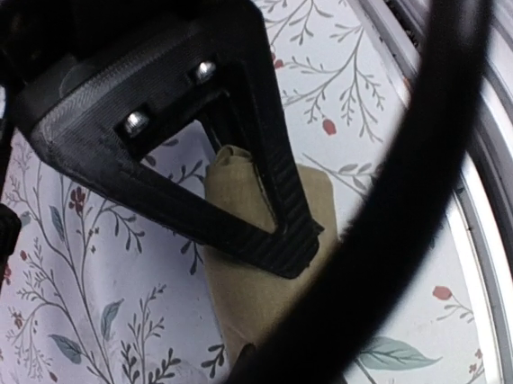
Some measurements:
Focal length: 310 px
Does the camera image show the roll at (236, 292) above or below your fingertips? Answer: above
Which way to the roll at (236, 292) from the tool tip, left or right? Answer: left
